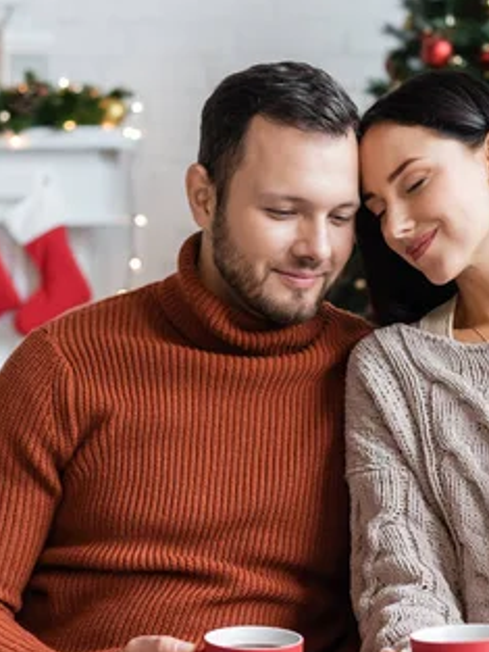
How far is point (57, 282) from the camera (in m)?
4.22
